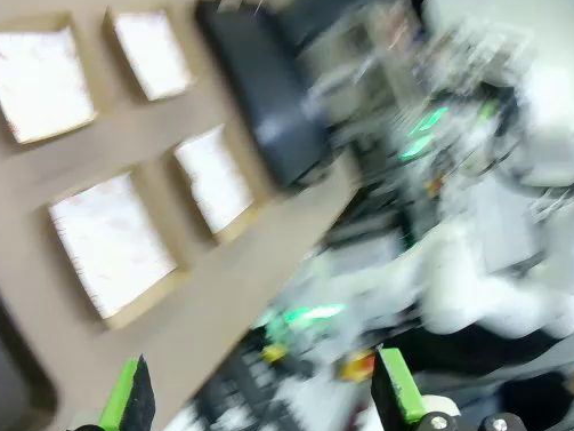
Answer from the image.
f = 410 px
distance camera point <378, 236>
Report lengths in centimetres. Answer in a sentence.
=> It's roughly 250.4 centimeters from the lens.
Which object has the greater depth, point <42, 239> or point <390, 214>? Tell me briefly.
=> Probably point <390, 214>.
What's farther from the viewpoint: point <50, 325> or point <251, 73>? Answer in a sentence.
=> That would be point <251, 73>.
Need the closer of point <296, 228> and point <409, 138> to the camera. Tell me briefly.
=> Point <296, 228>, I think.
